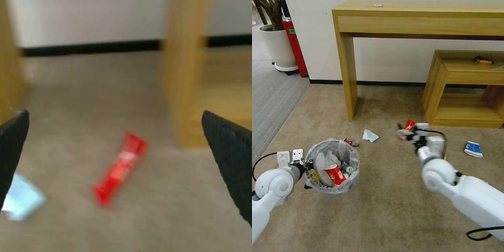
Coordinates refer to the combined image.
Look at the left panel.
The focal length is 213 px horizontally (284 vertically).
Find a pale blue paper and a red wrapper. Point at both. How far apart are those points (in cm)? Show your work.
Pale blue paper: pixel (22, 197), depth ≈ 60.0 cm
Red wrapper: pixel (120, 166), depth ≈ 62.2 cm
Gap across the image ≈ 28.6 cm
Depth gap = 62.2 - 60.0 = 2.2 cm
Straight-line distance = √(gap across the image² + depth gap²) = √(28.6² + 2.2²) = 28.7 cm
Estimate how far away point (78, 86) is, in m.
1.014
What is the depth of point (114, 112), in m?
0.857
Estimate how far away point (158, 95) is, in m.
0.907
